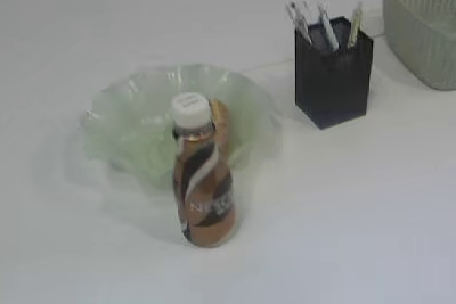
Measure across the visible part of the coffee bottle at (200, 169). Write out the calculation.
Real span ~ 5.1 cm
Opposite edges: (174, 172), (228, 166)
Span in pixels = sqrt((228 - 174)**2 + (172 - 166)**2) = 54 px
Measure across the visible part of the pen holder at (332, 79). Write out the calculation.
Real span ~ 9.4 cm
Opposite edges: (295, 72), (369, 72)
Span in pixels = 369 - 295 = 74 px
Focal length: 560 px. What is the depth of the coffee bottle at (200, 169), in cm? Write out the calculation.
Depth = focal length * real span / span in pixels = 560 * 5.1 / 54 = 52.9 cm
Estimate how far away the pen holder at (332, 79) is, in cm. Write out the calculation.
Depth = focal length * real span / span in pixels = 560 * 9.4 / 74 = 71.1 cm
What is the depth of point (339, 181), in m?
0.657
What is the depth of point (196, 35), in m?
0.883
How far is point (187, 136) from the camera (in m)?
0.486
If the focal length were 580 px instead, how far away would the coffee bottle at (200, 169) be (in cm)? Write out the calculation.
Depth = focal length * real span / span in pixels = 580 * 5.1 / 54 = 54.8 cm
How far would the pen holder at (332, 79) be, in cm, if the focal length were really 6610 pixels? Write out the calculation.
Depth = focal length * real span / span in pixels = 6610 * 9.4 / 74 = 839.6 cm
